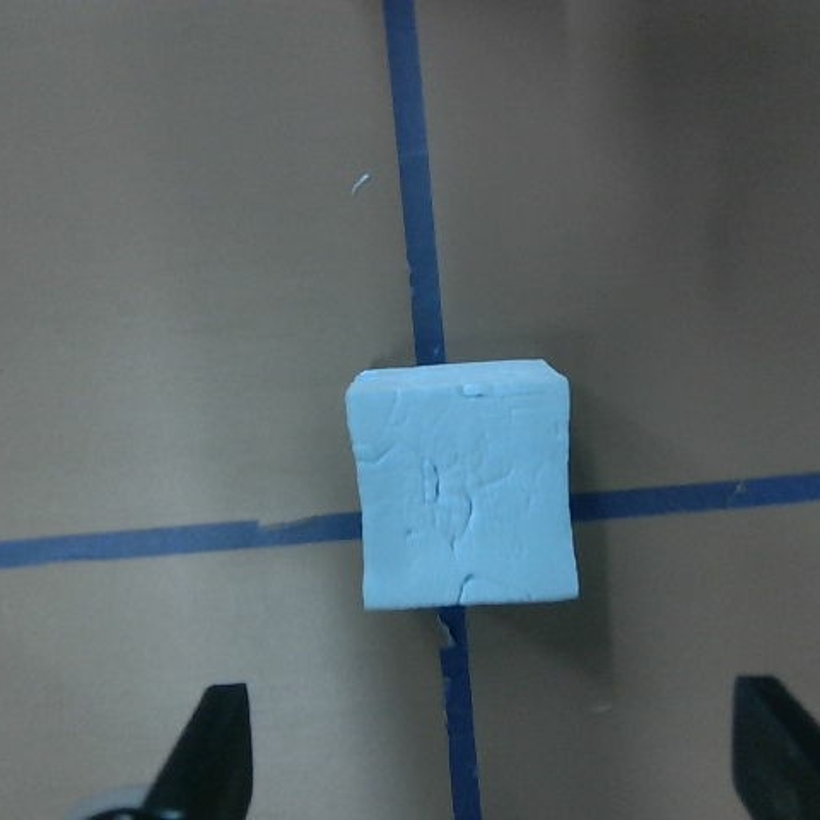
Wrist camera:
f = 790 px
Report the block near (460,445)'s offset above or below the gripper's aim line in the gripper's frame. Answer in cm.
4.3 up

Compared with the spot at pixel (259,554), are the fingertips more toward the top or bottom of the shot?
bottom

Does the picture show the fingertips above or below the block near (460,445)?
below

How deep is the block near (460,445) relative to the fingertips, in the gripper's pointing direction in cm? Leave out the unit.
5.3

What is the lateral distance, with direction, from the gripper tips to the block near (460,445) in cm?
0.4 left

